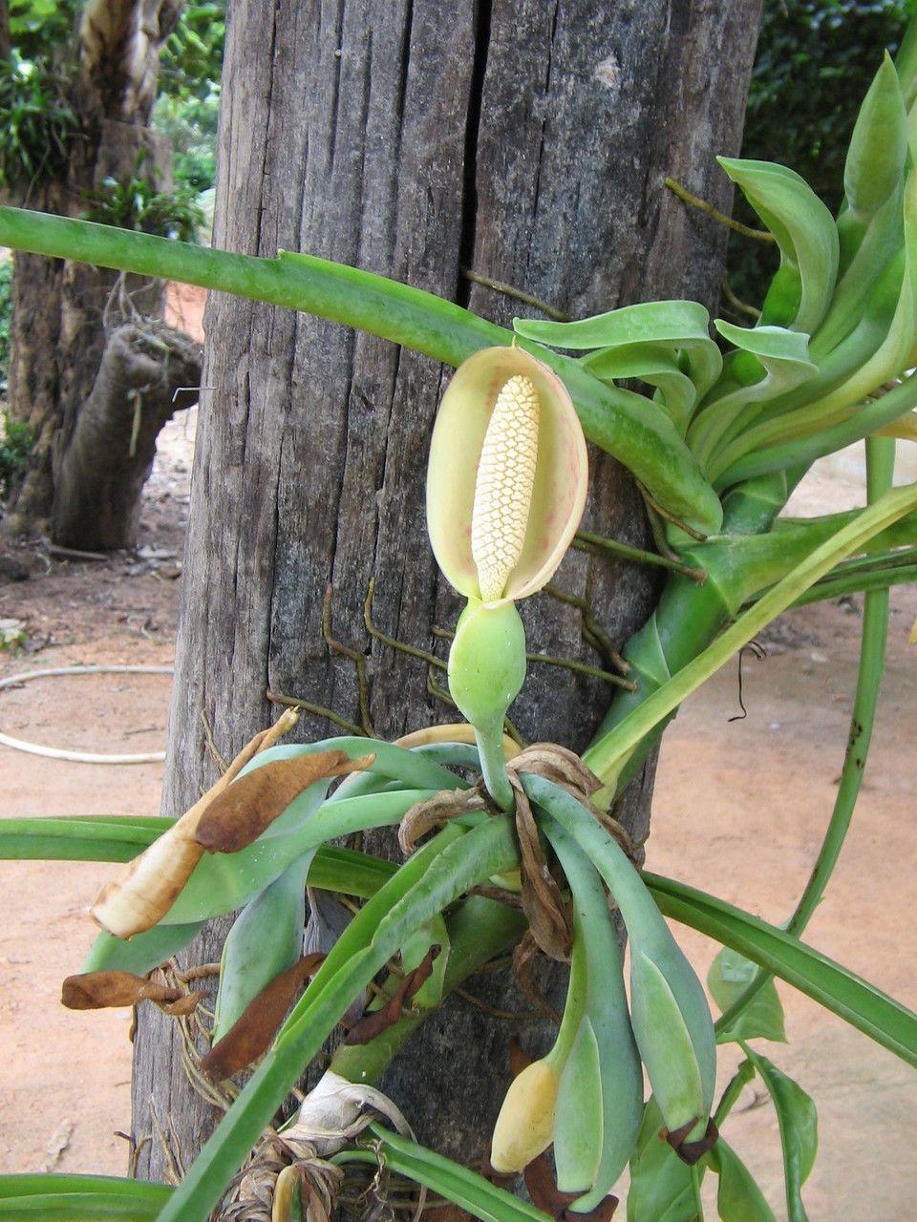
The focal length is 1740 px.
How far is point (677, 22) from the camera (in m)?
0.603
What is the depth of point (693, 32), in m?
0.607
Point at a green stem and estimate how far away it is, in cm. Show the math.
Pixel: (854, 741)
Edge pixels: (726, 1029), (893, 443)
Apparent span = √((893 − 726)² + (1029 − 443)²) = 609 px
Physical span ≈ 25.0 cm
Distance from the camera = focal length × physical span / apparent span = 1740 × 25.0 / 609 = 71.4 cm
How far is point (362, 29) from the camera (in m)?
0.608
